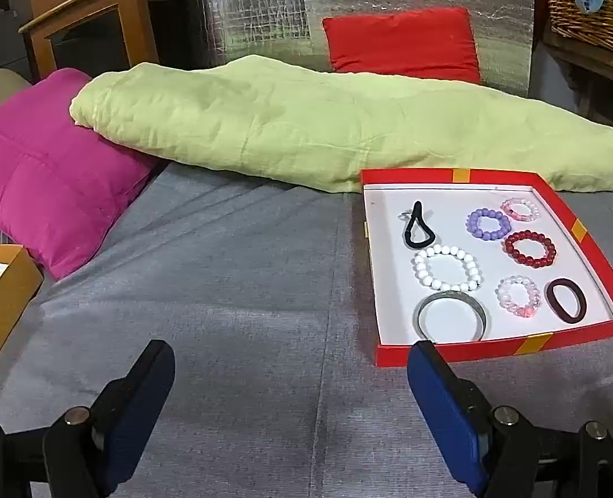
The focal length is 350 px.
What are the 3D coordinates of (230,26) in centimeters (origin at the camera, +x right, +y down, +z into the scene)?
(-21.5, -65.6, 86.0)

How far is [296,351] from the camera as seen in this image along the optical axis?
0.278 metres

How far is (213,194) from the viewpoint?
18.72 inches

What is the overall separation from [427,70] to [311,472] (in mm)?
897

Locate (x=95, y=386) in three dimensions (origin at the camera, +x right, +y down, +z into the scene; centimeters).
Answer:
(-18.7, 12.3, 25.3)

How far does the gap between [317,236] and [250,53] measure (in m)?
0.793

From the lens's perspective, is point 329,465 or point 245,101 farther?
point 245,101

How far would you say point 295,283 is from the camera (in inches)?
13.35

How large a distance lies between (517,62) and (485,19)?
0.157 m

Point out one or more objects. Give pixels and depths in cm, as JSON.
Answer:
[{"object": "pink cushion", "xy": [44, 180], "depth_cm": 38.2}, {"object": "tray", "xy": [500, 351], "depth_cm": 24.0}, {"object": "green folded blanket", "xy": [346, 129], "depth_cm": 43.4}]

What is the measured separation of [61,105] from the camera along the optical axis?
447 mm

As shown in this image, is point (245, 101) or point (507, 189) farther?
point (245, 101)

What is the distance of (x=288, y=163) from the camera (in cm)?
43.8

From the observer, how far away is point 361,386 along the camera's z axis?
0.248m

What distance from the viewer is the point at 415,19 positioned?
75.5 centimetres

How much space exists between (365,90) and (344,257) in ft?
1.154

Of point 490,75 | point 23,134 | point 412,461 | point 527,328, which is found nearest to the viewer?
point 412,461

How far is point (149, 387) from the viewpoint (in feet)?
0.288
